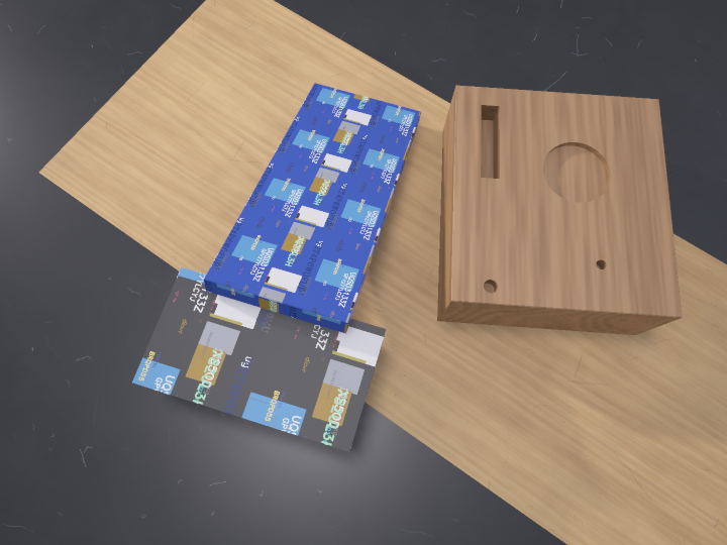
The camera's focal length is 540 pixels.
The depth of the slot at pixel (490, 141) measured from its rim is 1.8 centimeters.
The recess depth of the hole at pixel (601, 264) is 0.9 centimeters.
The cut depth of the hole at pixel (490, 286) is 0.8 centimeters.
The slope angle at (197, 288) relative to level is 0°.
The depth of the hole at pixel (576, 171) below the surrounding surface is 0.5 centimeters.
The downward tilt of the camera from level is 73°.
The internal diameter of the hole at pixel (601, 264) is 0.6 centimeters.
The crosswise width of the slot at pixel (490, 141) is 1.2 centimeters.
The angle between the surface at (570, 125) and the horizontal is 0°.
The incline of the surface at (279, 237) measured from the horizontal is 18°.
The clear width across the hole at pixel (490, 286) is 0.9 centimeters.
